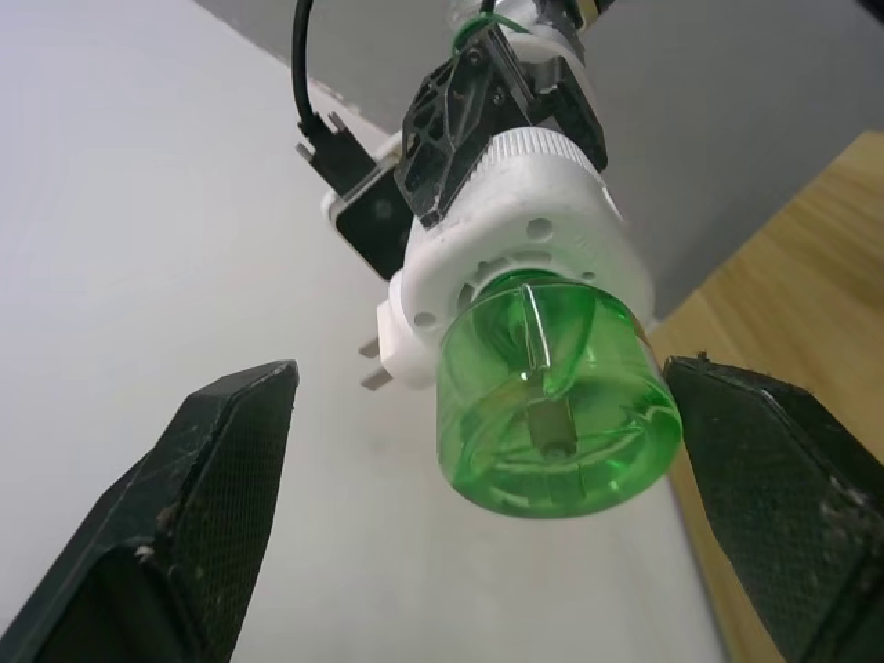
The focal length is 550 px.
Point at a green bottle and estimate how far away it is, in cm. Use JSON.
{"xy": [560, 424], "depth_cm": 9.6}
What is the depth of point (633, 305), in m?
0.126
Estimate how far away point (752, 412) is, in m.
0.076
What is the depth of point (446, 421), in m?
0.101
